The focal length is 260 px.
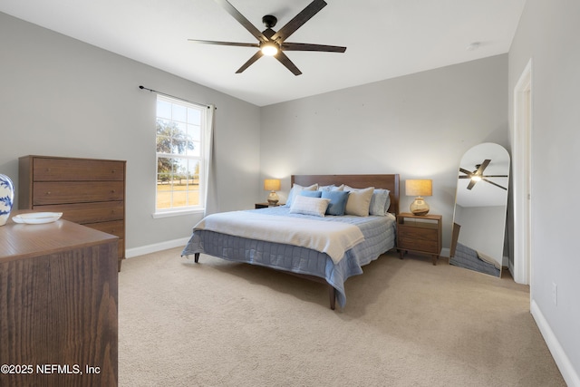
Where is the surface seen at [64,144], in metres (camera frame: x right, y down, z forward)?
(-2.66, -0.58, 3.07)

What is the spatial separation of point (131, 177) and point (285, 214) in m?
2.25

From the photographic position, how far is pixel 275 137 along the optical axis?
5.58 m

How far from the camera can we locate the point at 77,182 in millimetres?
2803

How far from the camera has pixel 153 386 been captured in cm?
138

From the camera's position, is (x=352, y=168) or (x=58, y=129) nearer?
(x=58, y=129)

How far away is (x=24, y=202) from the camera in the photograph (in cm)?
267

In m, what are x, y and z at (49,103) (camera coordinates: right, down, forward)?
(-2.74, -1.02, 2.96)

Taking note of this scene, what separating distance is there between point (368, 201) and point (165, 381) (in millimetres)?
3108

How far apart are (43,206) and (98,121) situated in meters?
1.29

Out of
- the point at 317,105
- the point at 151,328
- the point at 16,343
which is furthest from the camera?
the point at 317,105

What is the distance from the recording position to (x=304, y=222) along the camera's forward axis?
2.89 metres

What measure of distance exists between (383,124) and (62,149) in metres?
4.40

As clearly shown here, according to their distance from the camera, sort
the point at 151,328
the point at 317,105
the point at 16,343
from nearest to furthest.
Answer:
the point at 16,343 → the point at 151,328 → the point at 317,105

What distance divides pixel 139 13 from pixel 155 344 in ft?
9.88

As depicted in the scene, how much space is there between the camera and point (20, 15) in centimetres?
271

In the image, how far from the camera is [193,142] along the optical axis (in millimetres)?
4559

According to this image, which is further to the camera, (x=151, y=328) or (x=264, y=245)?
(x=264, y=245)

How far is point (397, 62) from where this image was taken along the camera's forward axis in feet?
11.9

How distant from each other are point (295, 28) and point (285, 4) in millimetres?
456

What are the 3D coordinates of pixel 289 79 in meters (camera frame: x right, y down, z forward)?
(-0.01, -1.84, 4.21)

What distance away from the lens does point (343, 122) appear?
4664 mm

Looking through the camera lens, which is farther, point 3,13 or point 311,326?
point 3,13
